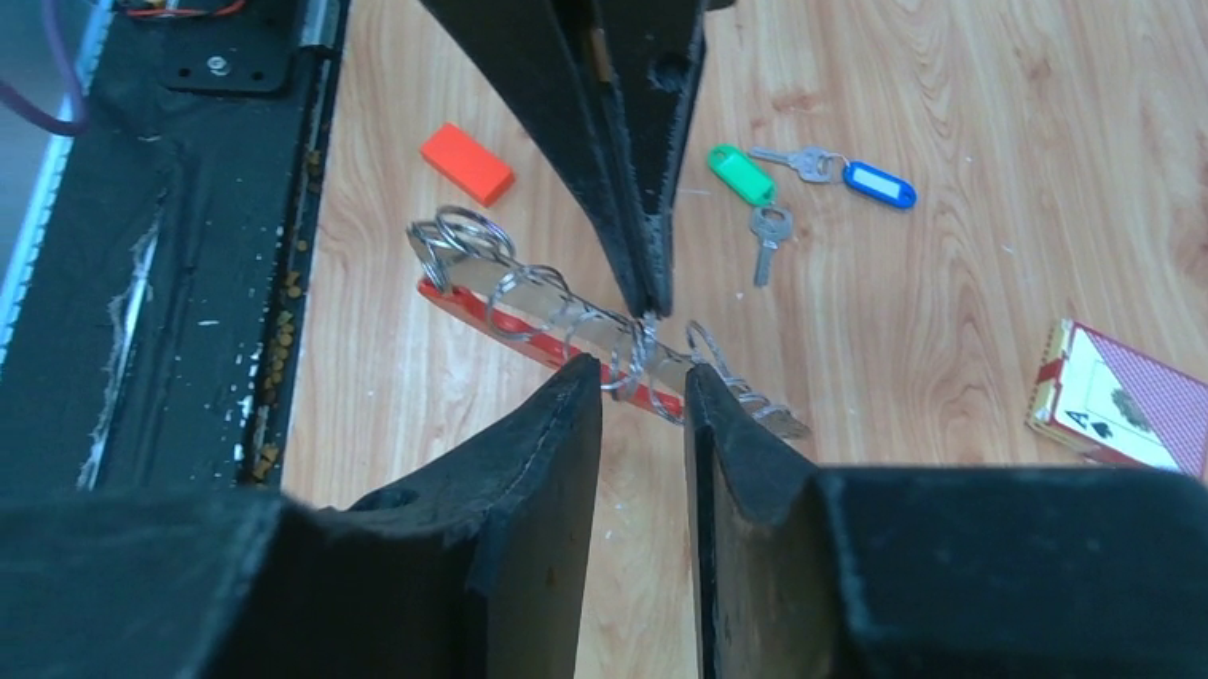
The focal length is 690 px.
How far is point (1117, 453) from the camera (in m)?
0.367
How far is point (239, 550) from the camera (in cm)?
3.3
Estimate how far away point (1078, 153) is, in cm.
45.5
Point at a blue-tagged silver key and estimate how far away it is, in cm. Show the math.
Pixel: (866, 177)
Endpoints: (845, 170), (915, 201)
Size in the image = √((915 - 845)² + (201 - 170)²) = 77 px
True size ≈ 4.8 cm
Depth = focal length · true size / size in the image = 690 · 4.8 / 77 = 43.0 cm
